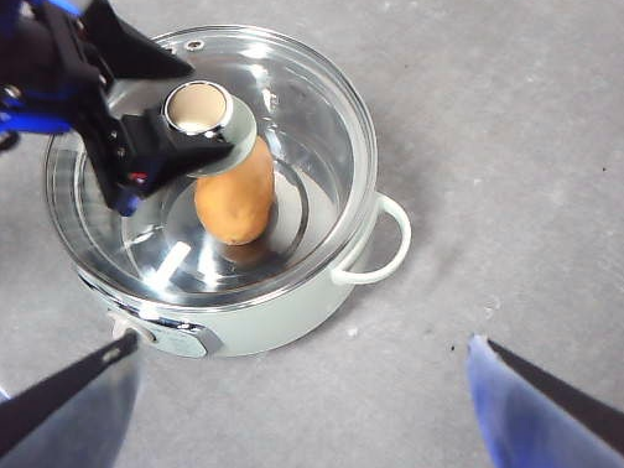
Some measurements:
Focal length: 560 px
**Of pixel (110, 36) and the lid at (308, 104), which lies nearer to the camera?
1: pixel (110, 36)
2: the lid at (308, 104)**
1: pixel (110, 36)

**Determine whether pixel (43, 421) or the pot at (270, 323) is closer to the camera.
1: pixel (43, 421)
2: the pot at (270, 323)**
1: pixel (43, 421)

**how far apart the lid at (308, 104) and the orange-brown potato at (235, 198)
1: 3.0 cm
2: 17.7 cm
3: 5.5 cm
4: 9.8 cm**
4: 9.8 cm

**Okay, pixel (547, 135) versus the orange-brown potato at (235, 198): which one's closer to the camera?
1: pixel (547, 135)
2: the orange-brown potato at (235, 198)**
2: the orange-brown potato at (235, 198)

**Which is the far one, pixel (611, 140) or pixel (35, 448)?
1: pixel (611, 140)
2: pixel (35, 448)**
1: pixel (611, 140)

